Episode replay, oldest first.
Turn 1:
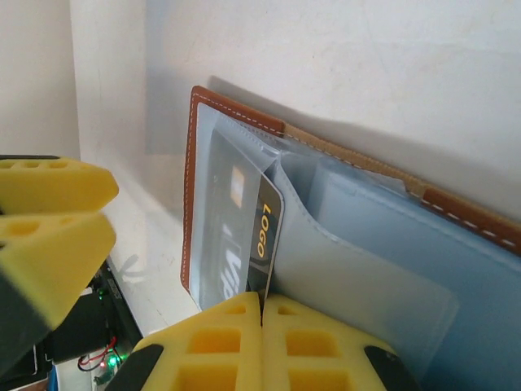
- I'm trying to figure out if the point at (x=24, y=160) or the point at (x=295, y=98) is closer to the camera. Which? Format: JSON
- {"result": "point at (x=295, y=98)"}
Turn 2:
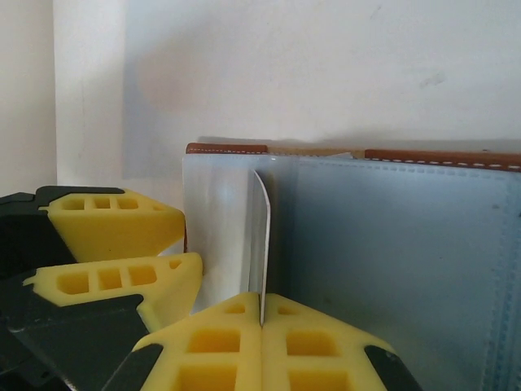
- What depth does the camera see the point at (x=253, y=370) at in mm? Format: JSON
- {"result_mm": 56}
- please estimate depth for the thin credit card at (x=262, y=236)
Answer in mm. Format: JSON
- {"result_mm": 117}
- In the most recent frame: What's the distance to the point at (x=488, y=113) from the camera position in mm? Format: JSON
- {"result_mm": 70}
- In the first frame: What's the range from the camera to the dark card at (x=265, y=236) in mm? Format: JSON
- {"result_mm": 89}
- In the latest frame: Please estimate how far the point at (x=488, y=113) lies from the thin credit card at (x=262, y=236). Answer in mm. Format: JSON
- {"result_mm": 76}
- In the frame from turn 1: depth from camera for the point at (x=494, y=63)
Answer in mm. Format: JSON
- {"result_mm": 53}
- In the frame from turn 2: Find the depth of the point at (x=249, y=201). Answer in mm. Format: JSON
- {"result_mm": 124}
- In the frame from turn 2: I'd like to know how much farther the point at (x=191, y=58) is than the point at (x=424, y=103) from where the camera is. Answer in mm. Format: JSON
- {"result_mm": 90}
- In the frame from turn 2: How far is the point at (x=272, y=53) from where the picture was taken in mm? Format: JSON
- {"result_mm": 122}
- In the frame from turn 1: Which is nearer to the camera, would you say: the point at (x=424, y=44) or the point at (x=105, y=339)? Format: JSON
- {"result": "point at (x=424, y=44)"}
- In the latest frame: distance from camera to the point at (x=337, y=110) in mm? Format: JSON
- {"result_mm": 100}
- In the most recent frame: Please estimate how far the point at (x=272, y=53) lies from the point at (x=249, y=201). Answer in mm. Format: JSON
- {"result_mm": 57}
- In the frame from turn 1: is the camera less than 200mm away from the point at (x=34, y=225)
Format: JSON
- {"result": true}
